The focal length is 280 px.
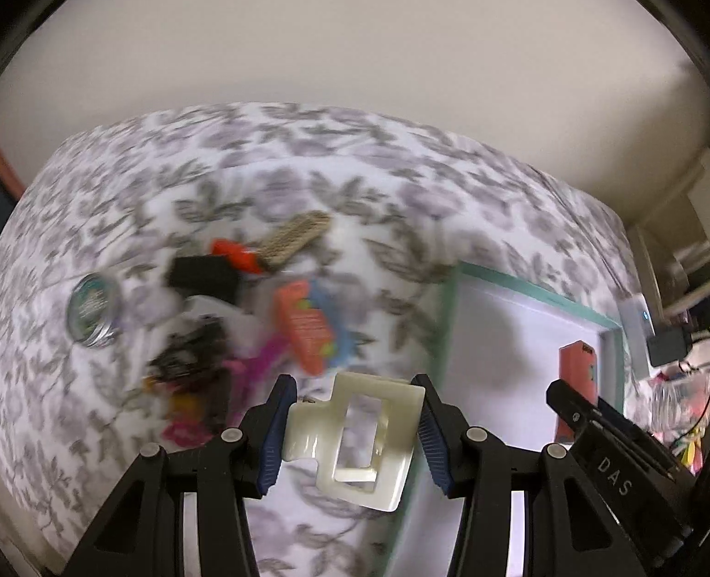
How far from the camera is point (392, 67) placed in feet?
0.971

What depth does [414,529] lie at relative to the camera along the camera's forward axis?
152mm

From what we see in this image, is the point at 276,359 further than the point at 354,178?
No

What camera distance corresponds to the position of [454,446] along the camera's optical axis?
0.071m

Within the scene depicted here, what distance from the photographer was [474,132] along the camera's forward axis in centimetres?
35.2

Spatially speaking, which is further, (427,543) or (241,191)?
(241,191)

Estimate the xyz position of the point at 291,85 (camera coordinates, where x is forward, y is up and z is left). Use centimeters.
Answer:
(33.7, 30.6, 9.2)

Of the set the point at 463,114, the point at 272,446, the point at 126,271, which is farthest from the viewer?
the point at 463,114

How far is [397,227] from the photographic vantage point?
26.3 centimetres

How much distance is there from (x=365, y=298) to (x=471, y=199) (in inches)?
6.94

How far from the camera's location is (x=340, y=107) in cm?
34.8

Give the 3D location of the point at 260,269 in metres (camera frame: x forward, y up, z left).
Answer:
(0.212, 0.015, 0.073)

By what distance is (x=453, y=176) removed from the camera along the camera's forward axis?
305 mm

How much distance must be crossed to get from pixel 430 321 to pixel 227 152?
30.0cm

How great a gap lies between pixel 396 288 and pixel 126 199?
1.127ft

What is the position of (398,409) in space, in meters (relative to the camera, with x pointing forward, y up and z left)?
(0.096, -0.044, -0.016)

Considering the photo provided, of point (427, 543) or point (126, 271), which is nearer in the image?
point (427, 543)

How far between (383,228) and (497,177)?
19.3 centimetres

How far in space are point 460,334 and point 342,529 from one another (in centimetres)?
18.3

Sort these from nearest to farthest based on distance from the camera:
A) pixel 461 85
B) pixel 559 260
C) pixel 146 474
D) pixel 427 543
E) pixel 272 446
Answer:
1. pixel 146 474
2. pixel 272 446
3. pixel 427 543
4. pixel 559 260
5. pixel 461 85

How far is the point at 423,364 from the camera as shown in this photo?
8.37 inches

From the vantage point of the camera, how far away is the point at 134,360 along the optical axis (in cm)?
18.7

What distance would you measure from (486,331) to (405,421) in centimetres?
16.4
